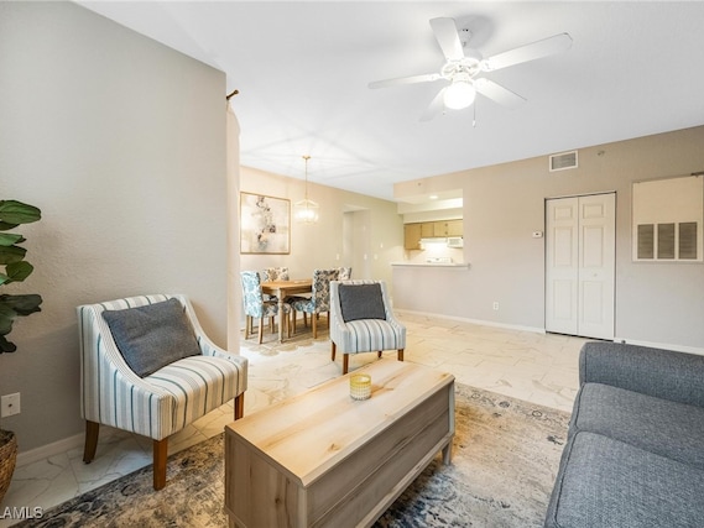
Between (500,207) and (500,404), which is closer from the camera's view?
(500,404)

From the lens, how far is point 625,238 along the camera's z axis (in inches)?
150

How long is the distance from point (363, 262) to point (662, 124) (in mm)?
5292

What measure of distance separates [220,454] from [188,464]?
16cm

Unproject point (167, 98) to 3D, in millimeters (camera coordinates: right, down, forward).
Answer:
(-1317, -1186, 2205)

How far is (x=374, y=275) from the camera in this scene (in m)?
7.29

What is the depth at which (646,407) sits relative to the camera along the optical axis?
4.13ft

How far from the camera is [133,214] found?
2044 millimetres

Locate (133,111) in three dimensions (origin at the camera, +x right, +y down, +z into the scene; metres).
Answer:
(-1.45, -1.01, 2.04)

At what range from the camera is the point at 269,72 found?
2.47 meters

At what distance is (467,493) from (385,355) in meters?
2.15

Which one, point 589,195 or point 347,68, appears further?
point 589,195

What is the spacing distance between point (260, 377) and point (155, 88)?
94.9 inches

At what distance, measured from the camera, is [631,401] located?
1.31 metres

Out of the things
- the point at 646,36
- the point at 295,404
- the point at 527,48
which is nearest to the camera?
the point at 295,404

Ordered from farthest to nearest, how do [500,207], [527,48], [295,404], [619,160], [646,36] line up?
[500,207]
[619,160]
[646,36]
[527,48]
[295,404]

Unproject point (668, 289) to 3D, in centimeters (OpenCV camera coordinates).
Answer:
(367, 30, 353)

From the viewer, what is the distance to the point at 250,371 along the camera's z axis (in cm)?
294

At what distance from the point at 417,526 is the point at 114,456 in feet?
5.45

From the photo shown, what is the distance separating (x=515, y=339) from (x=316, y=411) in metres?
3.61

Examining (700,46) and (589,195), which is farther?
(589,195)

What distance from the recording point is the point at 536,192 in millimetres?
4436

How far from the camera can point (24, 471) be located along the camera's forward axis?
160 centimetres
